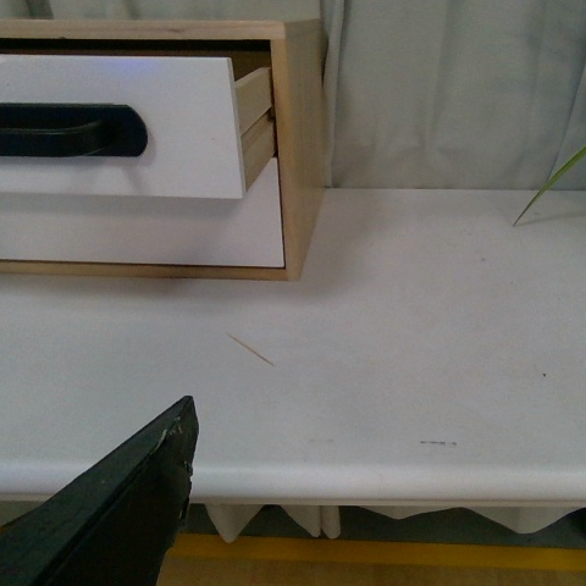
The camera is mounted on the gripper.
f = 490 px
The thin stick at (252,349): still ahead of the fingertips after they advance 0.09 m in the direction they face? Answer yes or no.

Yes.

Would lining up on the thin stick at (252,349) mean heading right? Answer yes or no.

No.

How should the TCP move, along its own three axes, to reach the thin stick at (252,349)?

0.078 m left, 0.140 m down, 0.213 m forward.

